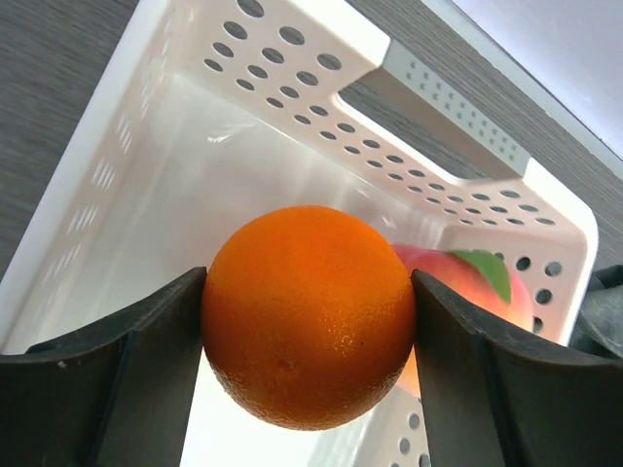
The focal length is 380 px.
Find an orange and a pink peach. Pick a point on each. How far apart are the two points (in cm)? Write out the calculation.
Orange: pixel (311, 315), depth ≈ 10.4 cm
Pink peach: pixel (467, 287), depth ≈ 16.1 cm
Gap in the image plane ≈ 6.6 cm
Depth gap = 16.1 - 10.4 = 5.7 cm
Distance = √(gap in the image plane² + depth gap²) = √(6.6² + 5.7²) = 8.7 cm
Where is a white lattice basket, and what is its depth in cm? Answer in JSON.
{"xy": [195, 165], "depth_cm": 17.3}
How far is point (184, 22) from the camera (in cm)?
13.3
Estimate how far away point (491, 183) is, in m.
0.167
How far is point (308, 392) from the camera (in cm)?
10.5
